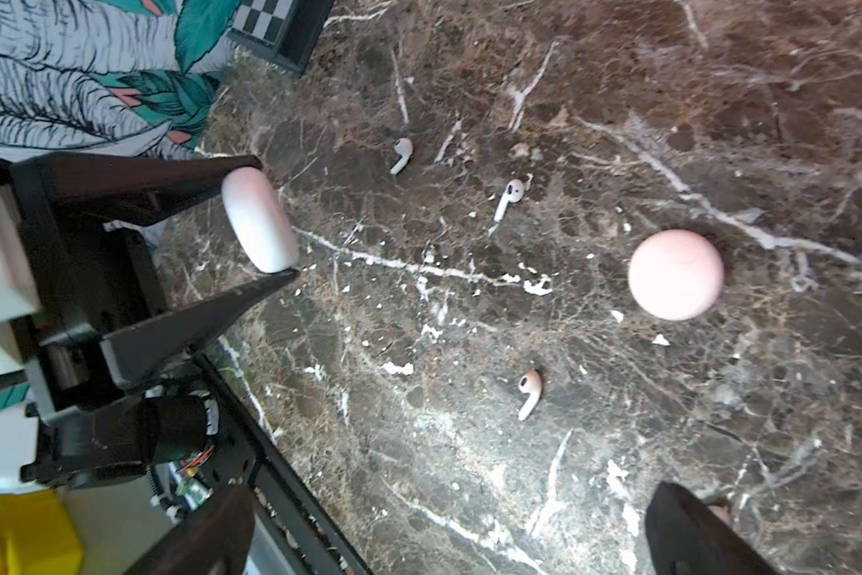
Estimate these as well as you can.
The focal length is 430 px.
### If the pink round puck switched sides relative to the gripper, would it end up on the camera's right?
No

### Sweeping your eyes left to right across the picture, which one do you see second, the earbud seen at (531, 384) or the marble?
The marble

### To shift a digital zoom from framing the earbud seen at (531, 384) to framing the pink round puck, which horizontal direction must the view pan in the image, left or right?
Right

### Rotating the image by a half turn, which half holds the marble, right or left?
Left

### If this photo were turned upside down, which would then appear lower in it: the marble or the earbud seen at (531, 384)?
The marble

